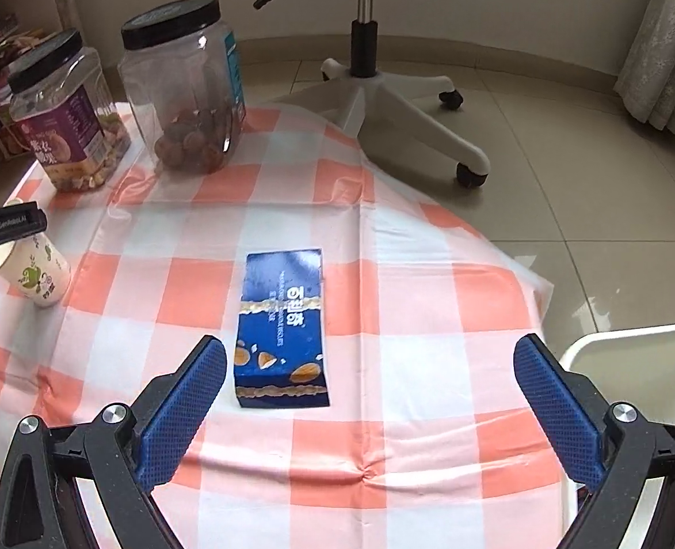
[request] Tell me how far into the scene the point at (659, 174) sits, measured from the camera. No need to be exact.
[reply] 71 cm
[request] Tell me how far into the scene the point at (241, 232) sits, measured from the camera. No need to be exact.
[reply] 28 cm
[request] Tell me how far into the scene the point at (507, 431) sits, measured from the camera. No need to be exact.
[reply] 19 cm
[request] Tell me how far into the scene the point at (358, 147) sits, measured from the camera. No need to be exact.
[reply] 38 cm
